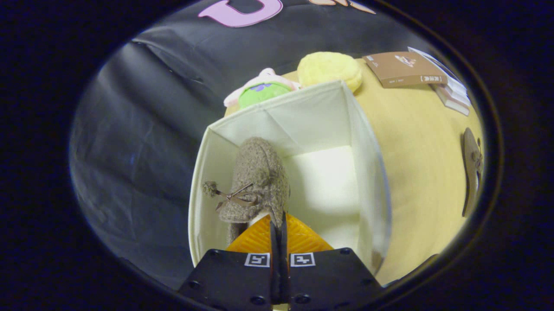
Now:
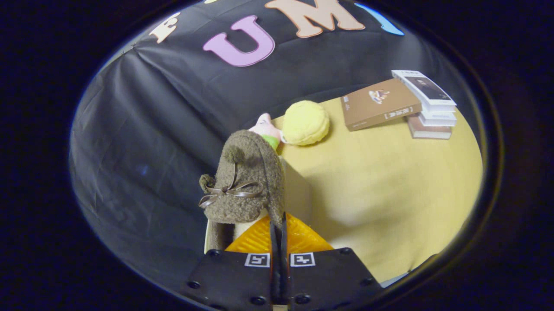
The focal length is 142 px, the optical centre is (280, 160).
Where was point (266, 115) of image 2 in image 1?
[270, 69]
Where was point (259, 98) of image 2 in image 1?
[259, 56]
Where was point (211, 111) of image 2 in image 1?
[197, 74]
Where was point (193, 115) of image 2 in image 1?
[175, 81]
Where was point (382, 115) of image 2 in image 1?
[418, 77]
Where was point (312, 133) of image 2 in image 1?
[346, 80]
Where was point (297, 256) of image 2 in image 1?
on the gripper
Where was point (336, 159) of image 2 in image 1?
[378, 117]
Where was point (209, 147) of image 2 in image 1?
[190, 113]
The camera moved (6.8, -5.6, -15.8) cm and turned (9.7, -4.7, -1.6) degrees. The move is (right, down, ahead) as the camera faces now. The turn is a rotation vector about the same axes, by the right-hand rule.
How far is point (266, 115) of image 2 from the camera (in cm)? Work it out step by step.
Same point in image 1: (270, 69)
Lens distortion: too large to triangulate
Depth by eye: about 59.5 cm
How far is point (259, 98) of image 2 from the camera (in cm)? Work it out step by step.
Same point in image 1: (259, 56)
Lens distortion: too large to triangulate
Depth by eye: about 67.5 cm
